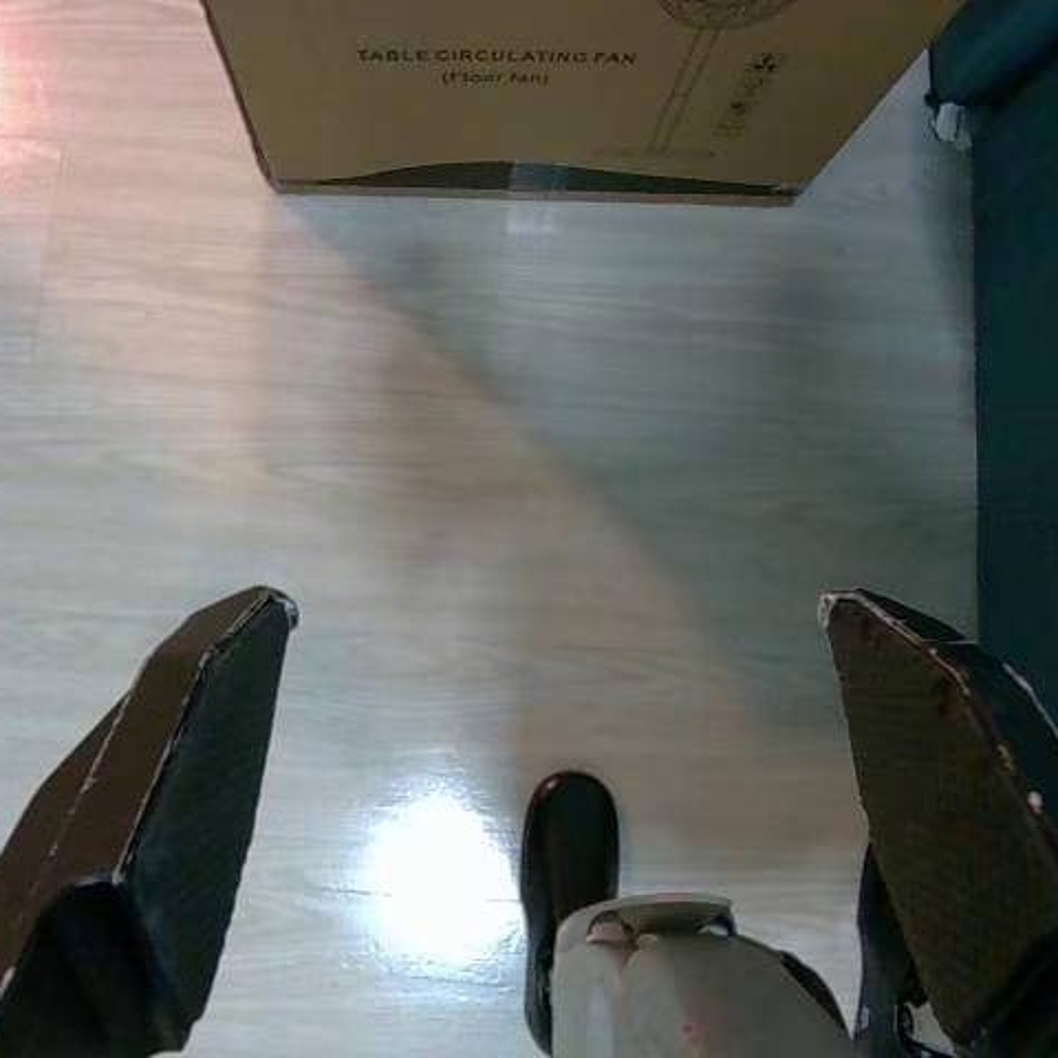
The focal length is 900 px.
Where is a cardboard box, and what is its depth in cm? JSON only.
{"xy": [589, 98], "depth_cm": 54.9}
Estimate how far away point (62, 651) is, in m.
0.630
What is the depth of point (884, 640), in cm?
9.6
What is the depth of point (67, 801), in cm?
7.3
